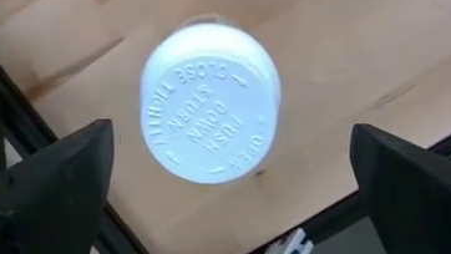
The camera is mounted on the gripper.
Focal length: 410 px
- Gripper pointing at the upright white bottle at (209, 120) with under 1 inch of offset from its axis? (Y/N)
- Y
